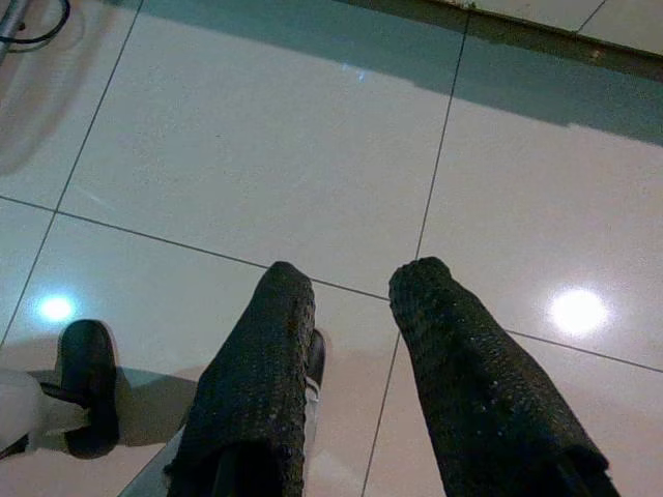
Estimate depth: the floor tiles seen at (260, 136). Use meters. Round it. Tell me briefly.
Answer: The floor tiles seen at (260, 136) sits about 0.68 m away.
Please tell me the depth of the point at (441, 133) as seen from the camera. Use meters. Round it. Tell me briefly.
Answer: About 0.69 m.
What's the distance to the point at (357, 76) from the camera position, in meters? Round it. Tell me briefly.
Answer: 0.70 m.
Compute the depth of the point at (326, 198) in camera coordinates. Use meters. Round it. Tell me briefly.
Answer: Approximately 0.67 m.
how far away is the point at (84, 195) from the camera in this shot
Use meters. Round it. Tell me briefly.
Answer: I'd estimate 0.67 m.
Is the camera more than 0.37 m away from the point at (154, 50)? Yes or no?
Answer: Yes.
